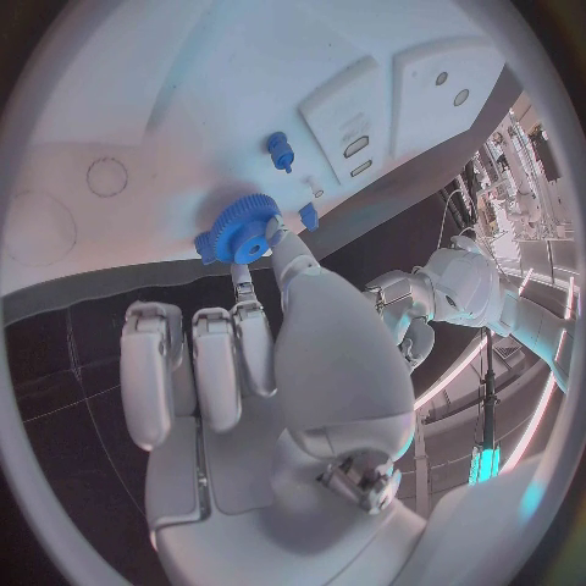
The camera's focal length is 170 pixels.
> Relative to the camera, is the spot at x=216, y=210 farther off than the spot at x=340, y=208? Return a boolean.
False
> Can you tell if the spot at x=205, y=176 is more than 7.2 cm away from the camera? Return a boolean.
True
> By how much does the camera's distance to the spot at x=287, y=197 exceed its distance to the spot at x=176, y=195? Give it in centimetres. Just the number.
7.2
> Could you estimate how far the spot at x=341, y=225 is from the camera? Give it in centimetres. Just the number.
34.9
